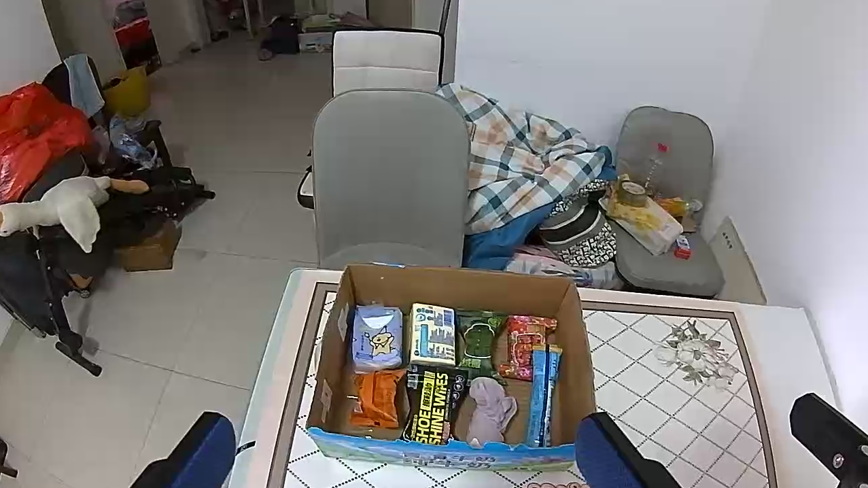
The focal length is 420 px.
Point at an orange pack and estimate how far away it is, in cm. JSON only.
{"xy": [378, 400], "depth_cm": 49.8}
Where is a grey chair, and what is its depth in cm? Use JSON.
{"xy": [390, 178], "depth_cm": 95.6}
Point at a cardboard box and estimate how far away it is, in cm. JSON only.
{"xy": [578, 327], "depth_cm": 50.2}
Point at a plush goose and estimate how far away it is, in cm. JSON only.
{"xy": [54, 212], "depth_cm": 104.6}
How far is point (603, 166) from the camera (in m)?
1.09
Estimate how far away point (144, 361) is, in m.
1.35
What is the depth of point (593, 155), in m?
1.06
